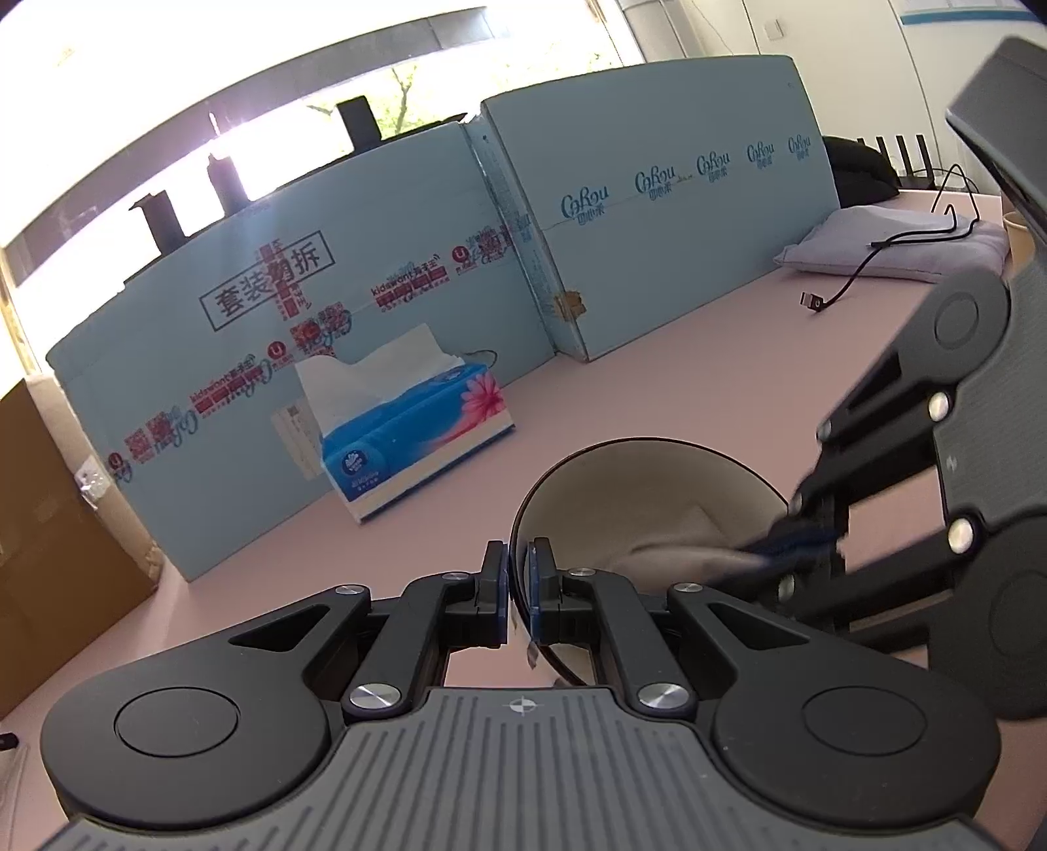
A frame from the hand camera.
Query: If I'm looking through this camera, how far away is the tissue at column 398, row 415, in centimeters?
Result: about 38.0 cm
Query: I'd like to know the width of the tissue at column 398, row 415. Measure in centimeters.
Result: about 14.4 cm
